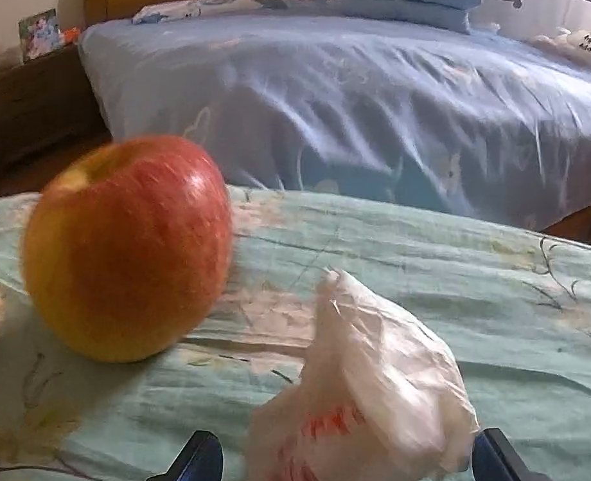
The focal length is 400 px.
Give me the range from the camera to pixel <278, 8>. -> about 165.1 cm
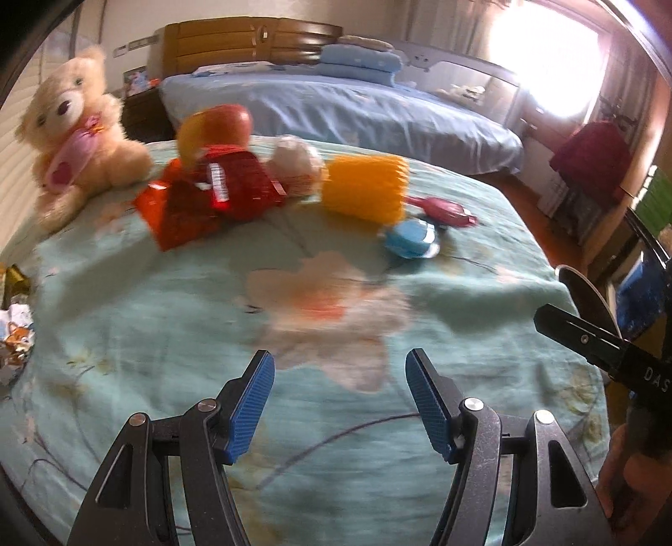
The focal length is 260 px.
Give me the range from the camera to pixel <508, 425>. -> about 6.5 cm
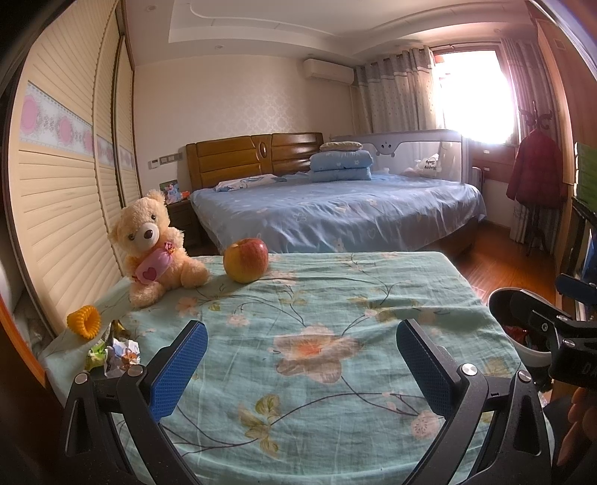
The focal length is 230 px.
Give me the range from the camera to pixel <261, 318>. -> about 34.5 cm
